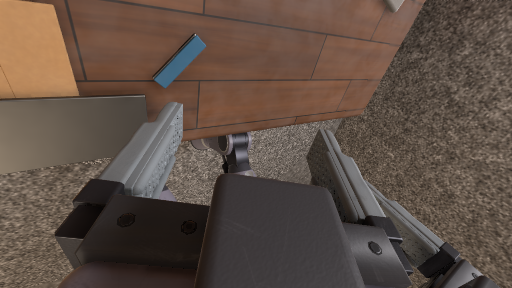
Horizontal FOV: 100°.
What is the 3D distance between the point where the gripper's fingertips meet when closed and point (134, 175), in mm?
85

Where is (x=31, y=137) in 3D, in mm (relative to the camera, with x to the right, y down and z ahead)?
(-241, -7, 234)

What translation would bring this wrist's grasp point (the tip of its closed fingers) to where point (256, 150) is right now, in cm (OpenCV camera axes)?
(0.8, 5.7, 147.2)

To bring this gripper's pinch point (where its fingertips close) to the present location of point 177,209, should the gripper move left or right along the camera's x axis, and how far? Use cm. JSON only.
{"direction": "left", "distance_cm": 2.0}

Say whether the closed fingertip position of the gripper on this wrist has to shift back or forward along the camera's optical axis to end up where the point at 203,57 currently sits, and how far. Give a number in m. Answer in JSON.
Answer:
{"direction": "forward", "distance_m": 0.126}

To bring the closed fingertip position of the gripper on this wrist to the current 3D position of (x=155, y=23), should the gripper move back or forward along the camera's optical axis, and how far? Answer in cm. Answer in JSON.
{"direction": "forward", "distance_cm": 7.8}

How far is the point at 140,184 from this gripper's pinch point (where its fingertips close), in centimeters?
8.6

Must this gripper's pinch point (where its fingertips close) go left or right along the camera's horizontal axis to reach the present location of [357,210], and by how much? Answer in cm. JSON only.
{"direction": "right", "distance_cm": 5.1}

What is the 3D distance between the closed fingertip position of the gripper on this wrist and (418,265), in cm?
17.3

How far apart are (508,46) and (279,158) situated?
145.3cm

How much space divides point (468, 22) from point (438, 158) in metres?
0.80

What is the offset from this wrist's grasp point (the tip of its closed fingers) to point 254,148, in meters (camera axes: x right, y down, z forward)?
(-0.007, 0.041, 1.446)

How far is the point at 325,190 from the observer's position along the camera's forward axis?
58 millimetres

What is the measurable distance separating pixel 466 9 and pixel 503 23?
7.53 inches

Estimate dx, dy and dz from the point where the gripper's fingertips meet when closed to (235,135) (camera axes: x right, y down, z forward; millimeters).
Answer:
(-72, -23, 651)

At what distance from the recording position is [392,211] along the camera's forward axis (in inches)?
7.32

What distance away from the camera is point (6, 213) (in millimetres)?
988

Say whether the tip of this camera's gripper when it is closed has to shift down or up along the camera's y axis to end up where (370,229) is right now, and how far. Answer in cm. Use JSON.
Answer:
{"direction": "down", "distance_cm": 3.9}

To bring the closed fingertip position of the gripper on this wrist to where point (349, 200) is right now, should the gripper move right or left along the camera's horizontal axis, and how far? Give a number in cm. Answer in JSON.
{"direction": "right", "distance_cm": 4.9}

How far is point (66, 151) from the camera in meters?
0.26
